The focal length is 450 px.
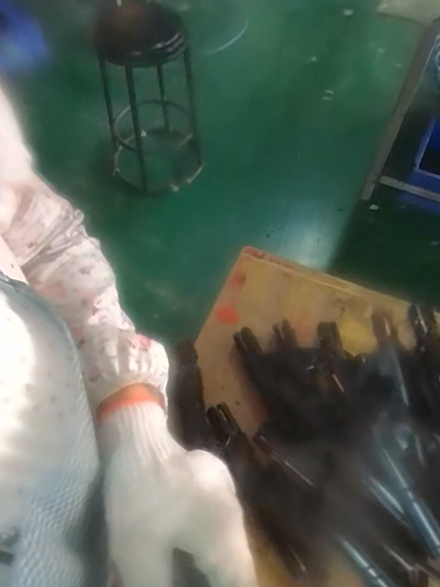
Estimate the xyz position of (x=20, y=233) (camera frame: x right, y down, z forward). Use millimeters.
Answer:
(-136, -41, 308)

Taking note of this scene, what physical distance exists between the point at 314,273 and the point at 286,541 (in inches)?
13.82

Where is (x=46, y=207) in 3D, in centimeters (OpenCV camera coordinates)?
(-13.1, -6.5, 34.0)

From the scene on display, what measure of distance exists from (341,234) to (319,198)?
21.1 cm

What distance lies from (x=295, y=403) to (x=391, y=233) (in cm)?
135.5

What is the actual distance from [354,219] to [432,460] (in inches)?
55.01

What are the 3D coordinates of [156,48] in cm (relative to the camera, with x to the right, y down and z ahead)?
(-19.1, -73.8, 135.6)

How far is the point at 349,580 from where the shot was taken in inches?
17.29

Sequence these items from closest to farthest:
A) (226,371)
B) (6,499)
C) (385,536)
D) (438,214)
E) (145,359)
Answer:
(6,499), (145,359), (385,536), (226,371), (438,214)

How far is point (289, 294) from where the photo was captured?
0.637 metres

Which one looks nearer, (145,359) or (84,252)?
(145,359)

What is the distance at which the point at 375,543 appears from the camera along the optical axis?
438mm

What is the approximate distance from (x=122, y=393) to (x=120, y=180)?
1569mm

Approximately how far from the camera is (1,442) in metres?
0.218

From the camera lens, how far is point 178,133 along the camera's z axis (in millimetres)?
1803

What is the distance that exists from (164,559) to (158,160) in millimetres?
1536

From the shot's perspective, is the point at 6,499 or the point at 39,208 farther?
the point at 39,208

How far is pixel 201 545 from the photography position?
0.815 ft

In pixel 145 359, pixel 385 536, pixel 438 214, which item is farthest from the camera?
pixel 438 214

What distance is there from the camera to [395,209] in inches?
65.91

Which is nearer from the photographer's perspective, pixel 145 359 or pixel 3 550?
pixel 3 550

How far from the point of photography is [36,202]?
0.319 m

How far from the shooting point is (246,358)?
56.8cm
